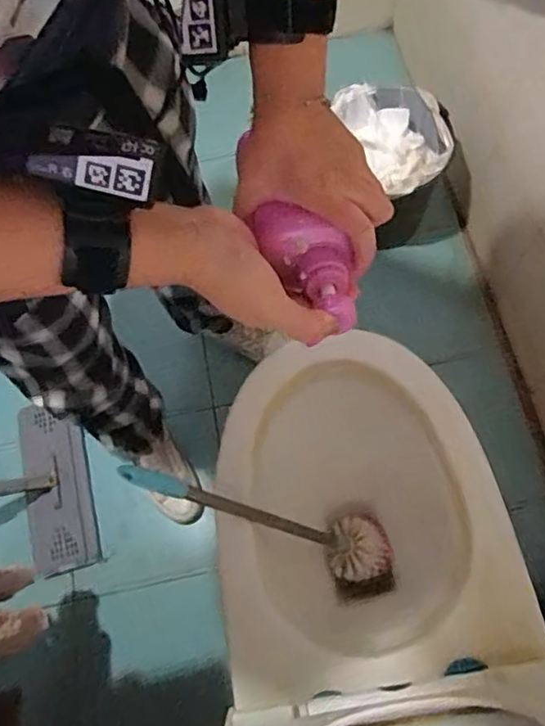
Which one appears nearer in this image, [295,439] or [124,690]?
[295,439]

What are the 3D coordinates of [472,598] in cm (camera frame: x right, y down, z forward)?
(23.2, 26.6, 72.0)

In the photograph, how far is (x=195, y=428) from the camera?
3.943 feet

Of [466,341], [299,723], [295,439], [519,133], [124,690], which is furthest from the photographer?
[466,341]

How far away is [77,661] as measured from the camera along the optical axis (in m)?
1.085

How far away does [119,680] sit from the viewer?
3.538 ft

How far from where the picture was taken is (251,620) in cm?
74.5

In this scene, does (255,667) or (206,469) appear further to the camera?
(206,469)

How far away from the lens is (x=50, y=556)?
1140 millimetres

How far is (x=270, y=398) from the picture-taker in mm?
823

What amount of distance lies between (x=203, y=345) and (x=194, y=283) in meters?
0.900

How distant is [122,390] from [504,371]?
0.726 m

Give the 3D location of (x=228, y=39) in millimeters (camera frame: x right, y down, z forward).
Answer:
(-28, -212, 377)

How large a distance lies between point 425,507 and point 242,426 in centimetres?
29.4

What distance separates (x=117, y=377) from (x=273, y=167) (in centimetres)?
61.8

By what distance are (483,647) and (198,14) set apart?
686mm

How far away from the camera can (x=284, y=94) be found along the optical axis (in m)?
0.388

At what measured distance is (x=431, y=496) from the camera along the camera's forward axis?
862 millimetres

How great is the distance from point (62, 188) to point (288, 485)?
1.905 feet

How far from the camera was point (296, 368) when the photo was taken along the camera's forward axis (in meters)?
0.819

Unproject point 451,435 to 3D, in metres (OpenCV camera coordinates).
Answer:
(0.229, 0.089, 0.775)

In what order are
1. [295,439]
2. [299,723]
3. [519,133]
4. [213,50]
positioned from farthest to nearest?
[519,133]
[295,439]
[299,723]
[213,50]

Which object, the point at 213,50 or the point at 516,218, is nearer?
the point at 213,50
